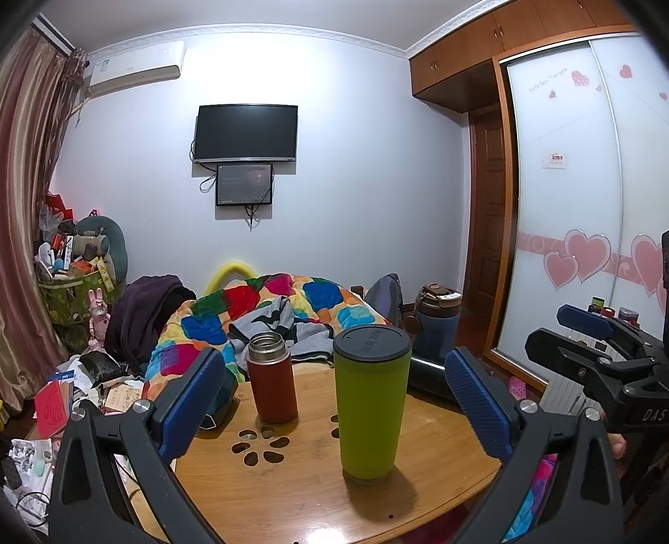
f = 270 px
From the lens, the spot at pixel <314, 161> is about 1908 mm away.
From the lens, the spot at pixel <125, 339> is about 652 mm away.
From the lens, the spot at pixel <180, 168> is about 1591 mm away.
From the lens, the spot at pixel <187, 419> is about 70 mm away.
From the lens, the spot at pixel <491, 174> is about 2083 mm away.
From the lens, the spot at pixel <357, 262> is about 2209 mm away.
